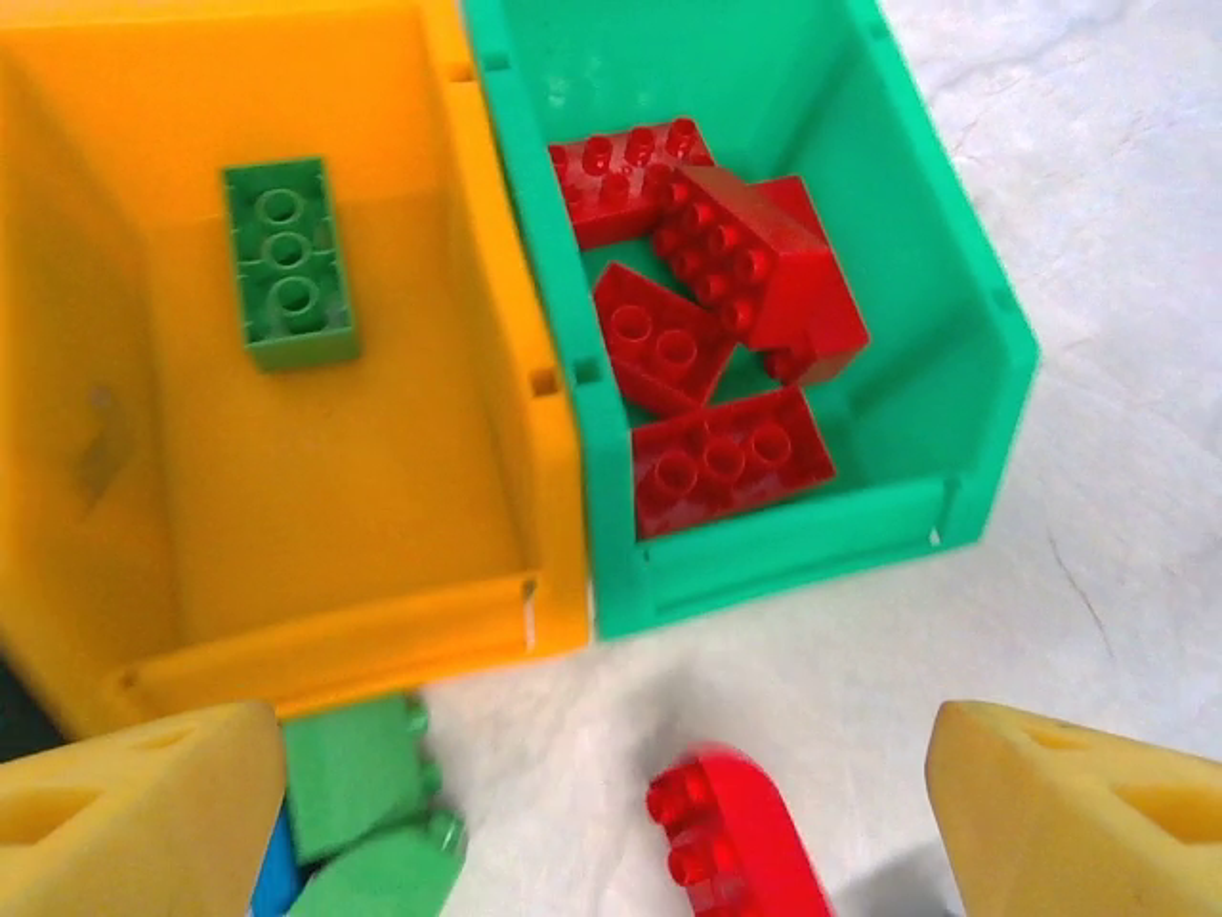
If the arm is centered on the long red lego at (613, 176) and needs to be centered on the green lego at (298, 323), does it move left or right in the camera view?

Left

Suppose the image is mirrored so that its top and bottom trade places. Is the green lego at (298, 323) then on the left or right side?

Left

